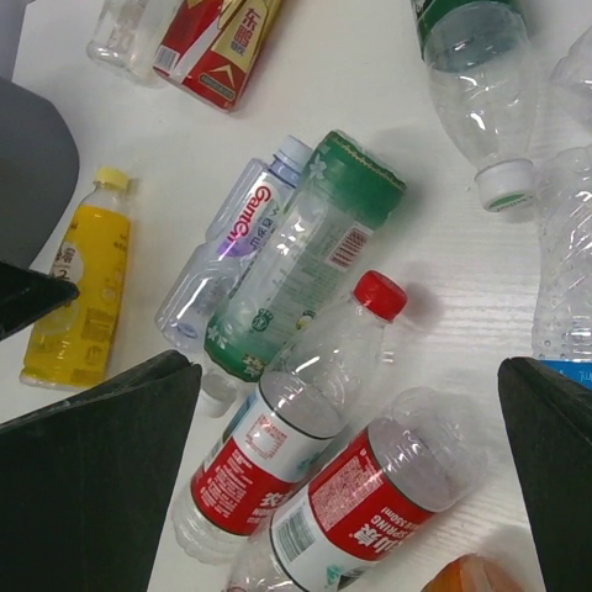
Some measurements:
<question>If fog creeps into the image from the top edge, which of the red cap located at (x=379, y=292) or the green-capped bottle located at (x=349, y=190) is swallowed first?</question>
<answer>the green-capped bottle</answer>
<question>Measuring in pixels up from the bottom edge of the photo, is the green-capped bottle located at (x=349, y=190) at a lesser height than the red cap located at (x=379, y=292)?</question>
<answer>no</answer>
